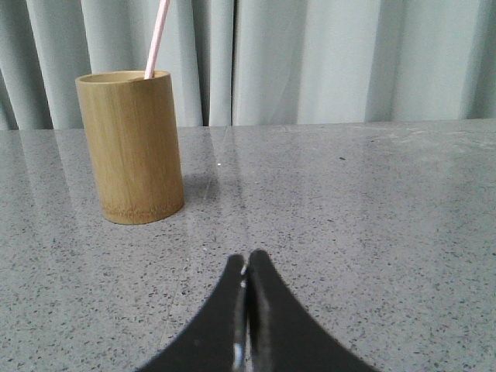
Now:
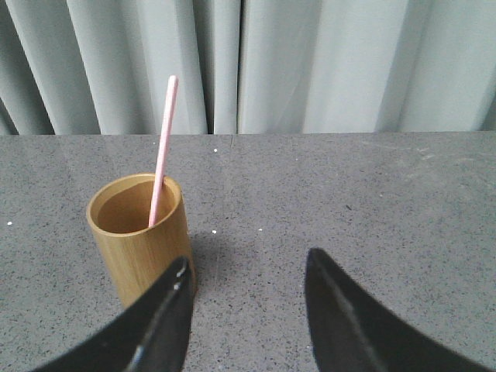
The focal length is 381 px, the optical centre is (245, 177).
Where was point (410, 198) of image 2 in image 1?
[403, 152]
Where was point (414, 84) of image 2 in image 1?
[397, 79]
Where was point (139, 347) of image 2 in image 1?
on the gripper
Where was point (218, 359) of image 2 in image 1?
[204, 243]
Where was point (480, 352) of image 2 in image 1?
[493, 234]
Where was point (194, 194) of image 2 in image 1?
[186, 155]
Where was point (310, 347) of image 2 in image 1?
[304, 234]
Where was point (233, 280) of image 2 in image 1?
[223, 199]
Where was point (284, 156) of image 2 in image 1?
[277, 135]
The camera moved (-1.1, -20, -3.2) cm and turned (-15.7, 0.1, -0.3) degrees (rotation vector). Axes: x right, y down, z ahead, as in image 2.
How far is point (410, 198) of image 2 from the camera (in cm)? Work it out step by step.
Same point in image 1: (403, 152)
Lens distortion: small
Corrected for the turn = (403, 152) rotated by (15.7, -0.1, 0.3) degrees = (412, 43)
Shift in y = 43 − 198 = -155 px
Pixels from centre = 43 − 177 = -134 px
Depth = (focal length × move down − pixels from centre × move ahead) ÷ shift = (381 × (-20) − (-134) × (-3.2)) ÷ (-155) = (-7620 − 428.8) ÷ (-155) = -8048.8 ÷ (-155) = 51.9 cm
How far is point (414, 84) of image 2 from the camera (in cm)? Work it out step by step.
Same point in image 1: (397, 79)
Lens distortion: small
Corrected for the turn = (397, 79) rotated by (15.7, -0.1, 0.3) degrees = (415, -43)
Shift in y = -43 − 84 = -127 px
Pixels from centre = -43 − 177 = -220 px
Depth = (focal length × move down − pixels from centre × move ahead) ÷ shift = (381 × (-20) − (-220) × (-3.2)) ÷ (-127) = (-7620 − 704) ÷ (-127) = -8324 ÷ (-127) = 65.5 cm
